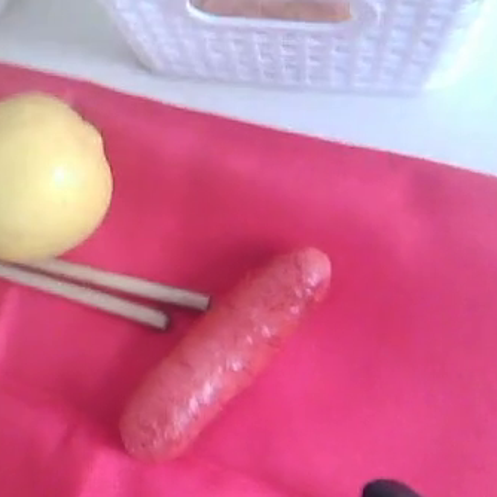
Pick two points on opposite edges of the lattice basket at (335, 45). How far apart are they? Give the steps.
True size ≈ 12.0 cm
Edges: (131, 46), (470, 46)
Size in pixels = 470 - 131 = 339 px
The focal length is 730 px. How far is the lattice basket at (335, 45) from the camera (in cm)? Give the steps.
Depth = focal length · true size / size in pixels = 730 · 12.0 / 339 = 25.8 cm
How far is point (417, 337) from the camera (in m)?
0.259
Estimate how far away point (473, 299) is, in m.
0.255
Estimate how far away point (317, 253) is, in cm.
25.2
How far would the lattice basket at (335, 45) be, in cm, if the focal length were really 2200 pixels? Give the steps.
Depth = focal length · true size / size in pixels = 2200 · 12.0 / 339 = 77.9 cm
